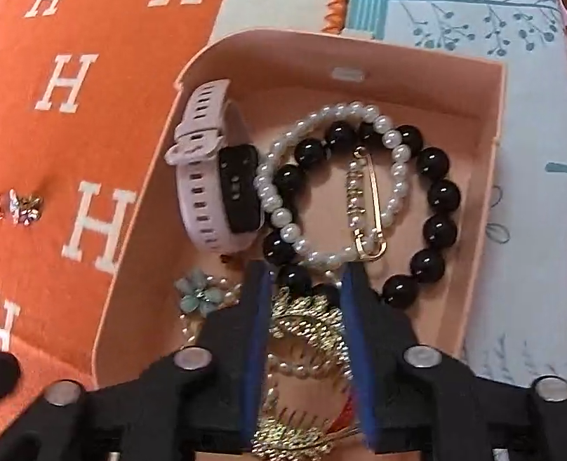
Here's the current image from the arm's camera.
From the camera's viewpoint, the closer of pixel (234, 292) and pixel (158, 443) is pixel (158, 443).
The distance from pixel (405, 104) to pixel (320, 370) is 14cm.
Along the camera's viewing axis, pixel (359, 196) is 22cm out.
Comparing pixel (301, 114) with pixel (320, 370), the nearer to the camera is pixel (320, 370).
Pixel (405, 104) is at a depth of 22cm.
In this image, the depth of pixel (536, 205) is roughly 20cm.
